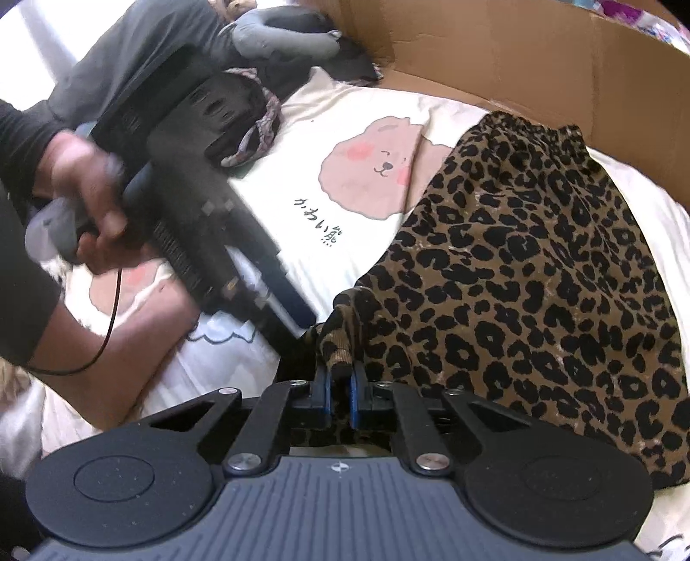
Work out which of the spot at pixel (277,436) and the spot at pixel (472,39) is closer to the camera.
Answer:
spot at pixel (277,436)
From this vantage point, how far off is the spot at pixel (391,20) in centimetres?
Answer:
50.6
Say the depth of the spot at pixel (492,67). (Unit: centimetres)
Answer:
40.4
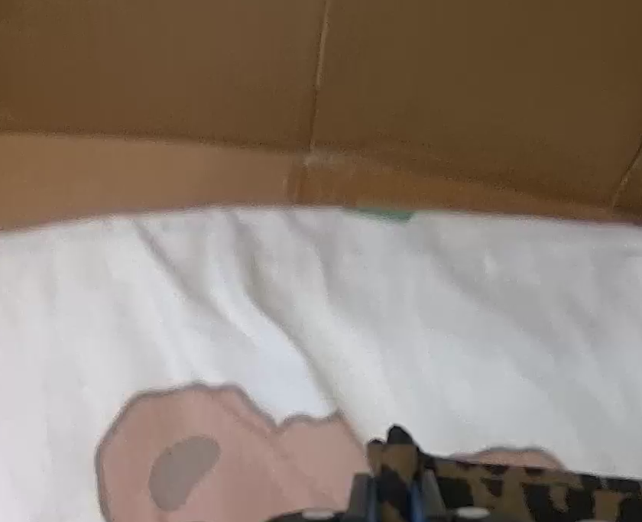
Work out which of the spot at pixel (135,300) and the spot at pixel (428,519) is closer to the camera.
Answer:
spot at pixel (428,519)
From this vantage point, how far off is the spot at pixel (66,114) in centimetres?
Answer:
35.3
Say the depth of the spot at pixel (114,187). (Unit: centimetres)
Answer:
32.7
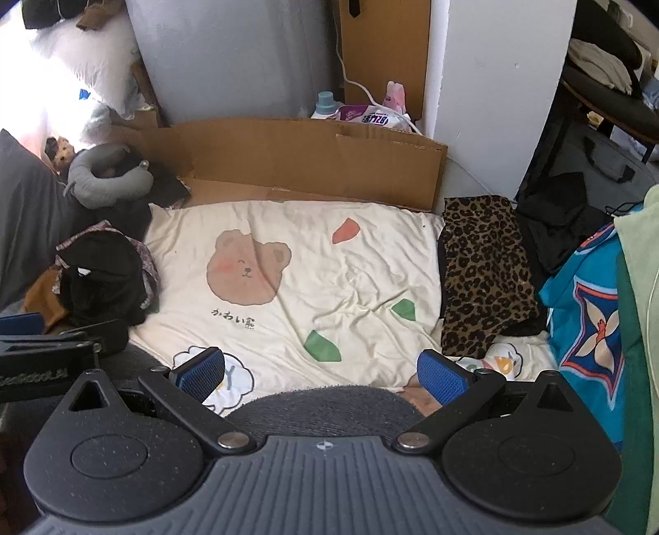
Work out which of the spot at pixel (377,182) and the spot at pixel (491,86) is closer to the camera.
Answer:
spot at pixel (491,86)
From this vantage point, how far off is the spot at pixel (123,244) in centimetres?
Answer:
63.1
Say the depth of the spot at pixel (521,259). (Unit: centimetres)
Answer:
56.7
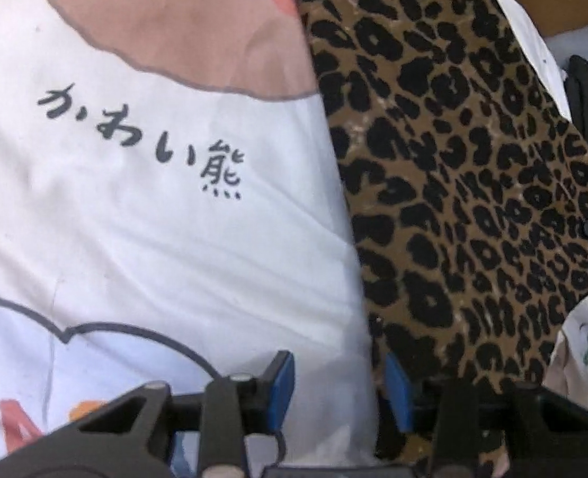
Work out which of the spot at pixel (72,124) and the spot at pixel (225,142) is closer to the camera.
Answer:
spot at pixel (72,124)
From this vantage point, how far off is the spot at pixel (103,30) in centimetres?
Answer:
13.3
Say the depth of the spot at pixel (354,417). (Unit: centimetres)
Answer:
17.7
